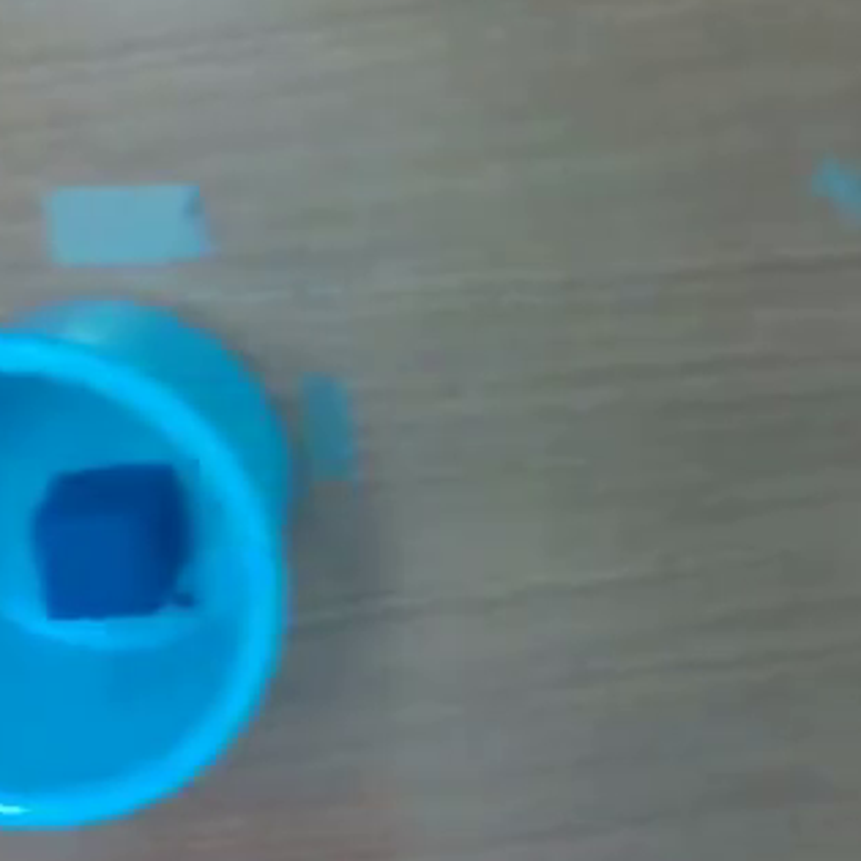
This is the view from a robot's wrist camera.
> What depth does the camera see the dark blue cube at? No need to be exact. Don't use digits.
three hundred fifty-five millimetres
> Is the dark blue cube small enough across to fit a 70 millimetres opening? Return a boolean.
true
